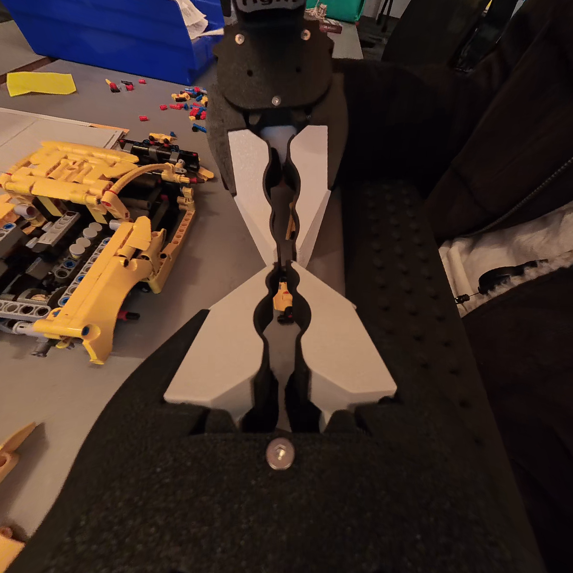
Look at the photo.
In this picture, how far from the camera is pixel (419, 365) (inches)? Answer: Estimated at 6.8 in.
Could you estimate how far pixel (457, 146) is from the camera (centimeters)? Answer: It's 27.7 cm away.
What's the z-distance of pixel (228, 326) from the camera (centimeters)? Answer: Pixel (228, 326) sits about 8.7 cm away.
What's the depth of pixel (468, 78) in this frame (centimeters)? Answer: Maybe 25.4 cm.
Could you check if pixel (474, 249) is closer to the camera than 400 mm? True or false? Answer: true
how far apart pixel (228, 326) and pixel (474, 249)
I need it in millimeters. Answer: That's roughly 321 mm.
